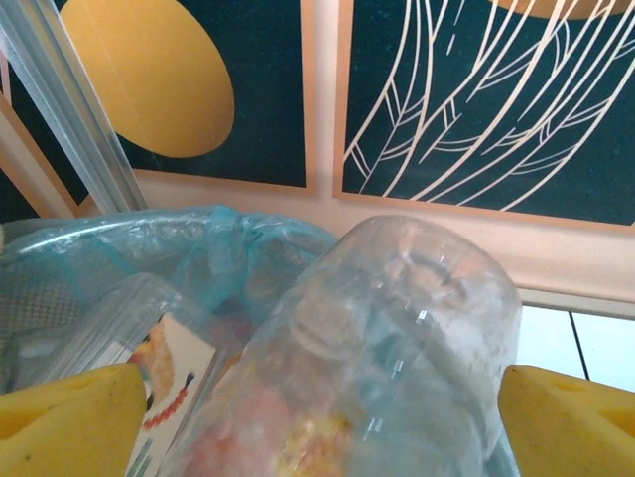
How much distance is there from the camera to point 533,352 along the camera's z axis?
17.32 inches

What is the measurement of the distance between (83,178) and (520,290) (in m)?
0.542

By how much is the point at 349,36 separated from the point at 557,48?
0.158m

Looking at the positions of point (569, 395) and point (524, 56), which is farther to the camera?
point (524, 56)

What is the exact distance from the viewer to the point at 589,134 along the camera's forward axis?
343 mm

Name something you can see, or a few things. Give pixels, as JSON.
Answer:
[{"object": "clear plastic bottle", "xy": [387, 359]}]

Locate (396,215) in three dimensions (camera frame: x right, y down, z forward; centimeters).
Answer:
(9.4, -3.0, 45.6)

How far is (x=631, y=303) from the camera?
0.479 meters

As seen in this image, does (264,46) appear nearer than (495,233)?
Yes

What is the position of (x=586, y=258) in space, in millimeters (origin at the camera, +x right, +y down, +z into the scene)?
(318, 21, 456)

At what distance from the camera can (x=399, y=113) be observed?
1.180 ft

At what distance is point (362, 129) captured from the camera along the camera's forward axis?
0.379 m

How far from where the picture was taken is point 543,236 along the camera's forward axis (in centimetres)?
44.2

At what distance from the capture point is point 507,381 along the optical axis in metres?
0.091

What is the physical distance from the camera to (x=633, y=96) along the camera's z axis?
0.313m

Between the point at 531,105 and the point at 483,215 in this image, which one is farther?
the point at 483,215

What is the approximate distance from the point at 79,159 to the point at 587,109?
49.6 centimetres

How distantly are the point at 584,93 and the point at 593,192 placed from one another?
0.115 m
